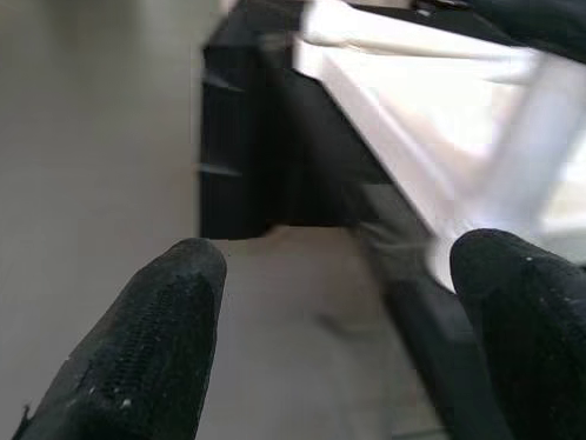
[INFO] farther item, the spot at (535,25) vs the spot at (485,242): The spot at (535,25)
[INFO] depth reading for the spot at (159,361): 2.6 in
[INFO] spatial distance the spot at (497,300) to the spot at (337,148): 12.6 in
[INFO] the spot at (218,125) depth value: 33.8 in
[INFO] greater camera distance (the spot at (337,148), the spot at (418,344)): The spot at (337,148)
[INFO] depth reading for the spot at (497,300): 3.2 in
